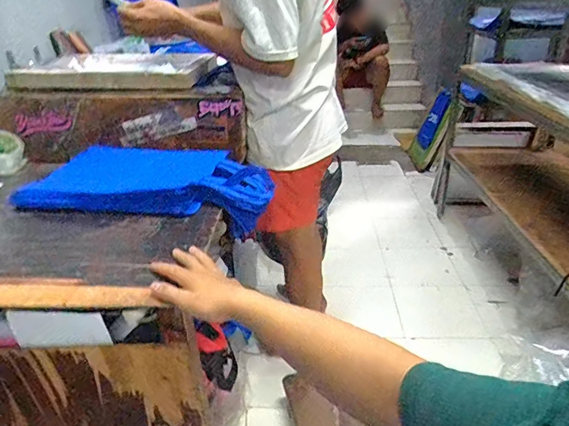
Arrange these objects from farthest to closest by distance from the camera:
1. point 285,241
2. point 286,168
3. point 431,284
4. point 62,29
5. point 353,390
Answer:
point 431,284, point 62,29, point 285,241, point 286,168, point 353,390

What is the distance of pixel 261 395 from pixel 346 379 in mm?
861

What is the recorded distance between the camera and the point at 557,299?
1459 mm

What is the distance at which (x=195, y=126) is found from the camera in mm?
925

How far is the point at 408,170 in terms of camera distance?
2.621 meters

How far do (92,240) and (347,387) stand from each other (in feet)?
1.479

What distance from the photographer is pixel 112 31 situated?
58.42 inches

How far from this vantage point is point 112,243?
0.650 m

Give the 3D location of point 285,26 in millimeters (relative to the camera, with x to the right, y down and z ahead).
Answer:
(2, -345, 776)

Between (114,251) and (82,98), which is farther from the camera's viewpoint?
(82,98)

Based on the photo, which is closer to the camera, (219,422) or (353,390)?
(353,390)

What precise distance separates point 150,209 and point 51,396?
0.507 metres

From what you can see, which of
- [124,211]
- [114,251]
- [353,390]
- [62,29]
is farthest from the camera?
[62,29]

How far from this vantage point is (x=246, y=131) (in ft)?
3.162

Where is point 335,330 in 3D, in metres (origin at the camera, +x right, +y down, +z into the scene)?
(0.054, 0.126, 0.447)

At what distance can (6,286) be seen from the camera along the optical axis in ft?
1.837

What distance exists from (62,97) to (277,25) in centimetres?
53.5

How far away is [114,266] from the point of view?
597 millimetres

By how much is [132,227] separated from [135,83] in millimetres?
431

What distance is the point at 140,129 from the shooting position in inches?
37.20

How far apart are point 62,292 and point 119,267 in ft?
0.263

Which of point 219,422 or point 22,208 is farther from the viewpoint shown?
point 219,422

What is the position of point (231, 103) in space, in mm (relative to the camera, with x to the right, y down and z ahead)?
(-116, -241, 920)
